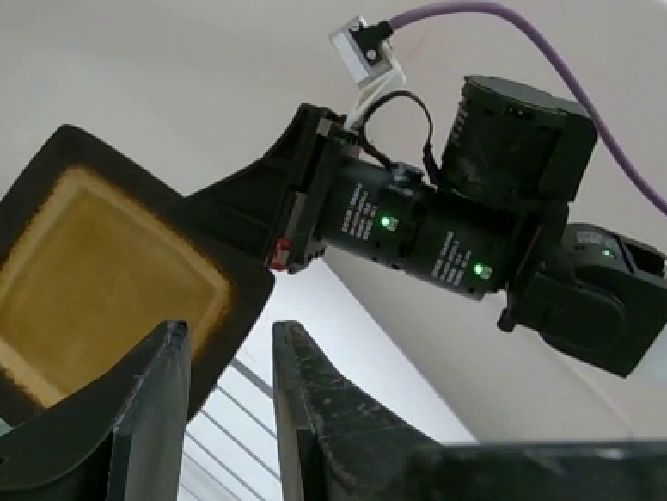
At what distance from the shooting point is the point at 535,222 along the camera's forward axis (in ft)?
1.266

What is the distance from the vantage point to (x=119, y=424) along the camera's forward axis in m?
0.084

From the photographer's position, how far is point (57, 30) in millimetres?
638

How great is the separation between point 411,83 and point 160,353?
0.970 meters

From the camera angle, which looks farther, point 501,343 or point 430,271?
point 501,343

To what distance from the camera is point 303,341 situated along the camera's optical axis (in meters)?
0.127

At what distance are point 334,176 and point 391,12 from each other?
2.106 feet

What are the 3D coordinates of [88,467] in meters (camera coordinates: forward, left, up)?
(0.068, 0.026, -0.023)

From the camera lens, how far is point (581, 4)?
2.840ft

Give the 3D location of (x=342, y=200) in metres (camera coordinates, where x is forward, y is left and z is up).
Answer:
(0.396, -0.005, 0.029)

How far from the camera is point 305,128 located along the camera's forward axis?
0.396 metres

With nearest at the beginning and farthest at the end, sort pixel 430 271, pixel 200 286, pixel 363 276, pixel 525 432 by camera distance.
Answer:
pixel 430 271 → pixel 200 286 → pixel 525 432 → pixel 363 276

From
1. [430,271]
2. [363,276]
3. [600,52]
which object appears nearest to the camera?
[430,271]

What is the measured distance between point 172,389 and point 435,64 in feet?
3.109

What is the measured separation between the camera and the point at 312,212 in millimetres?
392

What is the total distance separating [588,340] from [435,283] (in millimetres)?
86

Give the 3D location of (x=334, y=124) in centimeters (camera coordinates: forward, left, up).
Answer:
(39.0, 0.0, 7.2)

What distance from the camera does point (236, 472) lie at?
0.644 m

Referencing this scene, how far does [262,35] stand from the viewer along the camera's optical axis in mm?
823

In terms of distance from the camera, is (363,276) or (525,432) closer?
(525,432)

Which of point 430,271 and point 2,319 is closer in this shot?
point 430,271

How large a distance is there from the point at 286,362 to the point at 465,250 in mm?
285

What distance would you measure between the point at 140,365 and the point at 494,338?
35.69 inches
